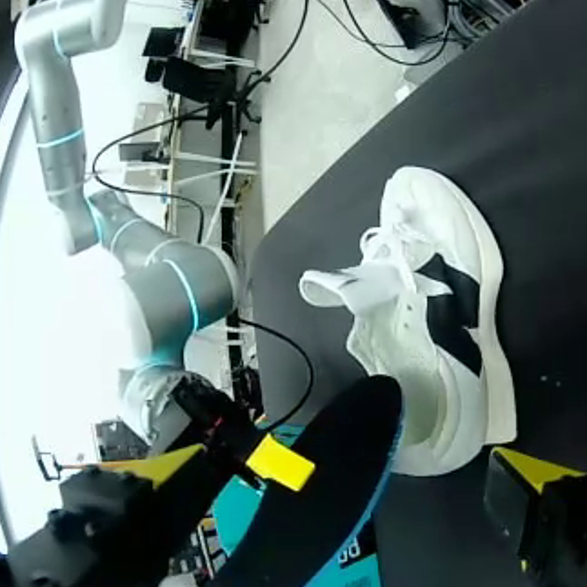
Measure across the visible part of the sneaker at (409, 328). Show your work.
Actual span ≈ 14.2 cm
Opposite edges: (357, 357), (500, 281)
Span in the image = √((500 − 357)² + (357 − 281)²) = 162 px
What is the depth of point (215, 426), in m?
0.280
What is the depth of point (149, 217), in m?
3.149
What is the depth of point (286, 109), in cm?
255.7
